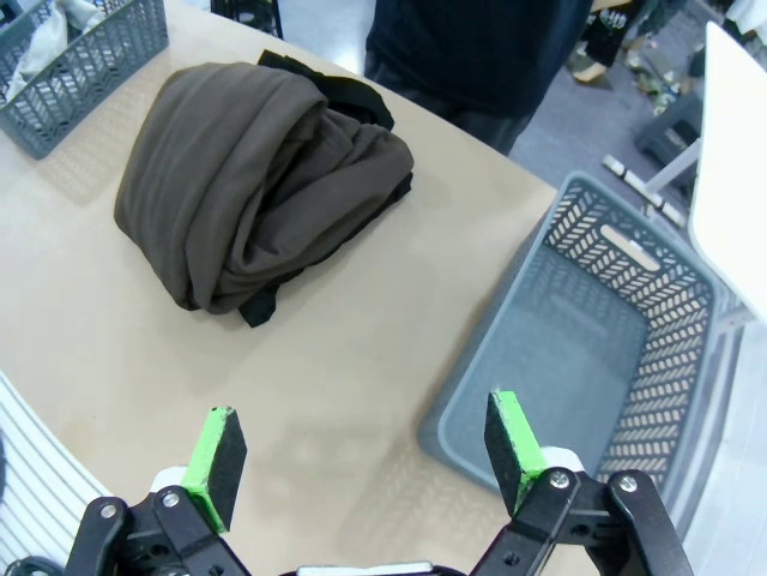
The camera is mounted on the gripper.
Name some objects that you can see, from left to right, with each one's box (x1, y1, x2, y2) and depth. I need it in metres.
gray plastic basket: [0, 0, 168, 158]; 0.459 m
dark brown folded cloth: [115, 64, 413, 313]; 0.311 m
gray plastic basket: [418, 174, 717, 505]; 0.481 m

